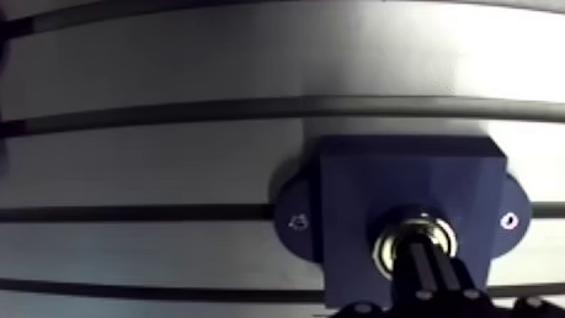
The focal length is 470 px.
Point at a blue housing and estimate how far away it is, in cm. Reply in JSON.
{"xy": [364, 184], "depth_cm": 18.5}
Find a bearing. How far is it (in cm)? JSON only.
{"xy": [414, 224], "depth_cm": 18.5}
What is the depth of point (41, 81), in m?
0.185
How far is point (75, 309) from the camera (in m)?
0.251
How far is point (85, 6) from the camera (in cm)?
17.4
